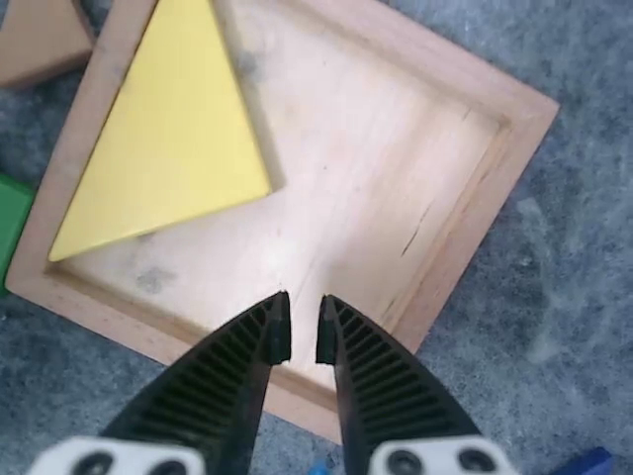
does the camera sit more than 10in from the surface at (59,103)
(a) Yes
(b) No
(b)

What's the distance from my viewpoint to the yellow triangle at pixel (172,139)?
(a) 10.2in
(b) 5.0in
(b)

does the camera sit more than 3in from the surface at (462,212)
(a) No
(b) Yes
(b)

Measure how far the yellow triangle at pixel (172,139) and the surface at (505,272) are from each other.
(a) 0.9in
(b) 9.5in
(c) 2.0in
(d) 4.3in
(d)

